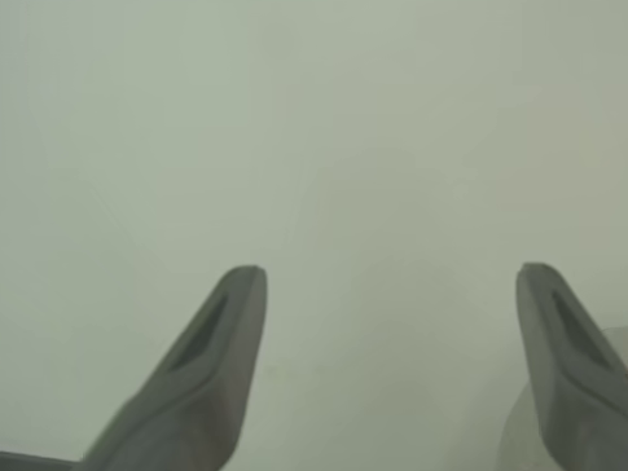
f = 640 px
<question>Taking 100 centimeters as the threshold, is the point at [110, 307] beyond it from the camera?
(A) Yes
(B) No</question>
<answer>(B) No</answer>
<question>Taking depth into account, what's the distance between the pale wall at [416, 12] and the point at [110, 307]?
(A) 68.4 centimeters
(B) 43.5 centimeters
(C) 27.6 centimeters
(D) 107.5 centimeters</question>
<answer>(B) 43.5 centimeters</answer>
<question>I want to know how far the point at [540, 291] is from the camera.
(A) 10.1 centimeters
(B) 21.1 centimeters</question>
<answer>(A) 10.1 centimeters</answer>
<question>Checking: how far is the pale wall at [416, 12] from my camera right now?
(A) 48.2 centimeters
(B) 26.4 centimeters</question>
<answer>(A) 48.2 centimeters</answer>
